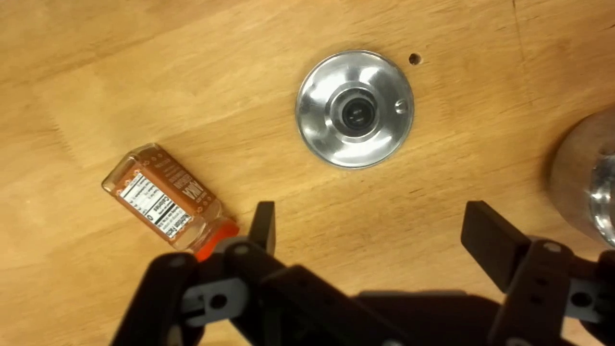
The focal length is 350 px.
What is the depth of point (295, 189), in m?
0.319
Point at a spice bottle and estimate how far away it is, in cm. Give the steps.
Pixel: (161, 194)
Endpoints: (151, 229), (195, 178)
Size in the image = sqrt((195 - 151)^2 + (229 - 178)^2) = 67 px
True size ≈ 5.5 cm
Depth = focal length * true size / size in the image = 350 * 5.5 / 67 = 28.7 cm
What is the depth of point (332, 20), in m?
0.277
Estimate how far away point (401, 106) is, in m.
0.279
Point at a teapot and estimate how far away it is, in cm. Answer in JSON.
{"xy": [573, 178], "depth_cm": 26.4}
